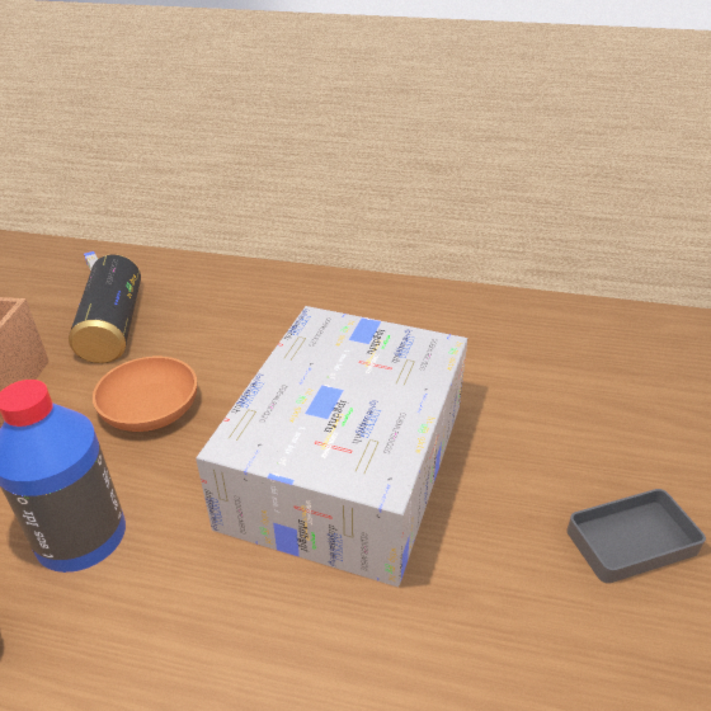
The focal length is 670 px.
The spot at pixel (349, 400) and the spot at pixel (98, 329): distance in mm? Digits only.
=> 284
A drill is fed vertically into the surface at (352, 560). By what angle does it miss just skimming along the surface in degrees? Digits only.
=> 0
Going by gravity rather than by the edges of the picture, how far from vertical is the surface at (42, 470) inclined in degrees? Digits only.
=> 35
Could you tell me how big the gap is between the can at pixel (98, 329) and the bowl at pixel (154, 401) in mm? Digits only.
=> 35
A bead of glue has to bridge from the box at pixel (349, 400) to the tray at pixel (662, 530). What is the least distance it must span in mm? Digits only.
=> 107
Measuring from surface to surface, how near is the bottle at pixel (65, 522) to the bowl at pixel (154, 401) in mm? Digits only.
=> 60
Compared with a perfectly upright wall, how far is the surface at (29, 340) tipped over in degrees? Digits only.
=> 0
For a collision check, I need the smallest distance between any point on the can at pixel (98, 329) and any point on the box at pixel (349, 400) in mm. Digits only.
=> 179
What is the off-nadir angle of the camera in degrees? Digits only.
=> 51
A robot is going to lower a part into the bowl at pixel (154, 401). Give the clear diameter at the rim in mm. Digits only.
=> 86
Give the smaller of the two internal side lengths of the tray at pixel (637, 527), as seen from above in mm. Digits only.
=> 49
